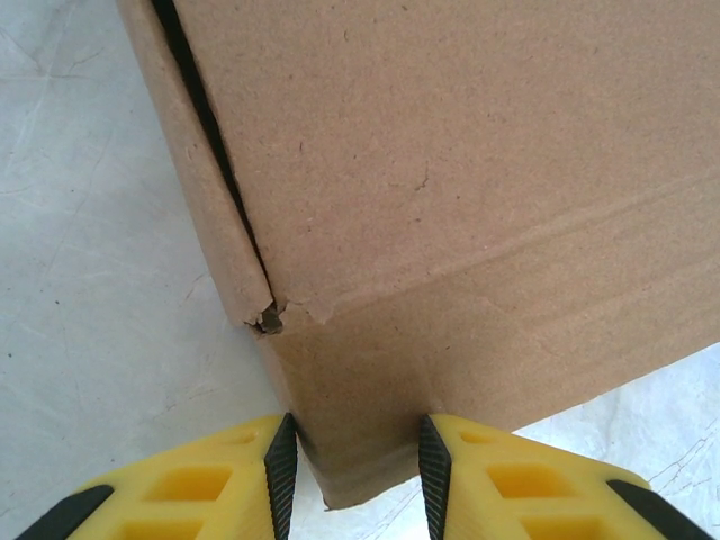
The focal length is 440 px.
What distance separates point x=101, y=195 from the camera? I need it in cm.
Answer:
11.1 centimetres
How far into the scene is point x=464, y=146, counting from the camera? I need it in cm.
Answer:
9.4 centimetres
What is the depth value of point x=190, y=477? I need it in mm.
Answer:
69 millimetres
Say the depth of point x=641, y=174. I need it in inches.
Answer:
4.1 inches
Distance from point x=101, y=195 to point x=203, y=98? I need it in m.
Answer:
0.045 metres
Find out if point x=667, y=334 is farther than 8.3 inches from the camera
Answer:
no
